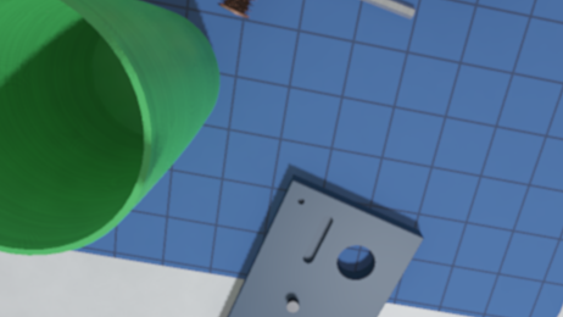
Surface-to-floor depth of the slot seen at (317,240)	5 mm
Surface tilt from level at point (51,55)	87 deg
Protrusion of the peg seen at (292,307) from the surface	7 mm
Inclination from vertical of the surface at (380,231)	90 deg
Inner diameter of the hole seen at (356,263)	27 mm
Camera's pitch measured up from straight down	15 deg
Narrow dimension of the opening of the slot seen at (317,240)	8 mm
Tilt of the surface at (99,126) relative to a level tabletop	86 deg
